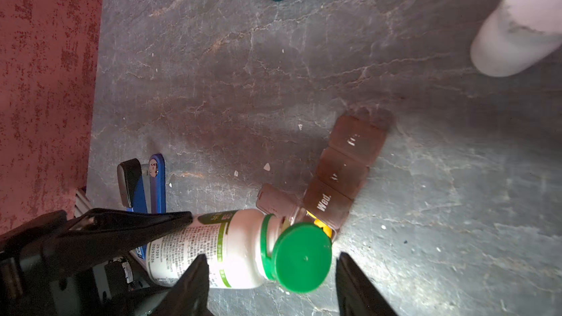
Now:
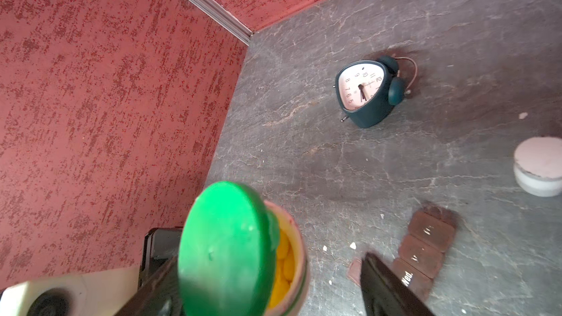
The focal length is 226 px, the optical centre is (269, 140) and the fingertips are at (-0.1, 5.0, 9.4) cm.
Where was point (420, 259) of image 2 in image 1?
[341, 178]
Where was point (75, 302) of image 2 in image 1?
out of view
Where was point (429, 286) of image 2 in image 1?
[349, 208]
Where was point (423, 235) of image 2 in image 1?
[346, 147]
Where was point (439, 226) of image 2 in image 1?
[367, 133]
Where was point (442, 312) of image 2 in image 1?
[360, 231]
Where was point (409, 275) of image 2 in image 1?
[327, 198]
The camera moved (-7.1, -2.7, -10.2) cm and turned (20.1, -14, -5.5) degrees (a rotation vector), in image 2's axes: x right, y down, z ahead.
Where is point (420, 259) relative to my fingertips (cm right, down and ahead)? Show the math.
Same point in image 1: (341, 178)
Lens distortion: small, but non-square pixels can throw off triangulation
Estimated depth ≈ 24.9 cm
Right of the camera ≈ 16.7 cm
Down from the camera ≈ 12.4 cm
From the fingertips = (right, down, depth) - fingertips = (16.7, 12.4, 24.9) - (-0.1, 5.0, 9.4) = (16.8, 7.4, 15.5) cm
Between the fingers? no
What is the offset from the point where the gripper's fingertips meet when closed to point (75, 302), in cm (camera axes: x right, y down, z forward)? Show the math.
Same point in image 1: out of view, so can't triangulate
Estimated depth ≈ 13.3 cm
Right of the camera ≈ -11.5 cm
Down from the camera ≈ 9.0 cm
From the fingertips = (right, down, depth) - fingertips = (-11.5, 9.0, 13.3) - (-0.1, 5.0, 9.4) = (-11.4, 4.0, 3.9) cm
Between the fingers? no
